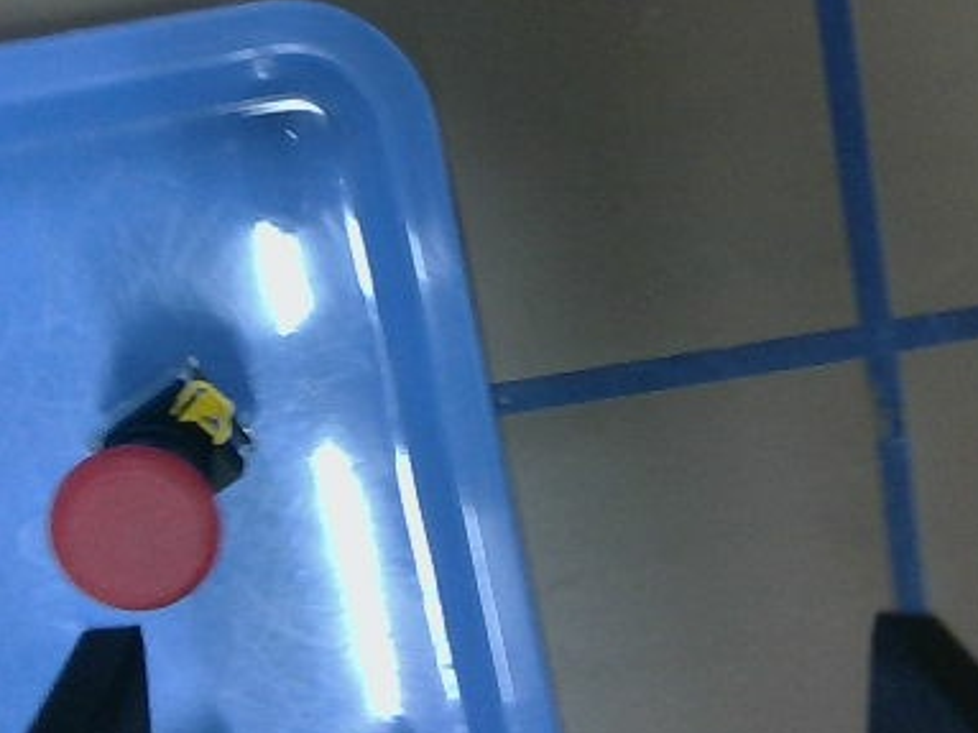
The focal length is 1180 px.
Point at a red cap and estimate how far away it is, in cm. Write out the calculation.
Pixel: (131, 517)
Opposite edges: (52, 527), (218, 527)
Apparent span = 218 - 52 = 166 px
Physical span ≈ 3.8 cm
Depth = focal length × physical span / apparent span = 1180 × 3.8 / 166 = 27.0 cm
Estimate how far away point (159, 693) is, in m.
0.349
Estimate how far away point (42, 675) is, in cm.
35.1
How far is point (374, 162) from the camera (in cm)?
30.9
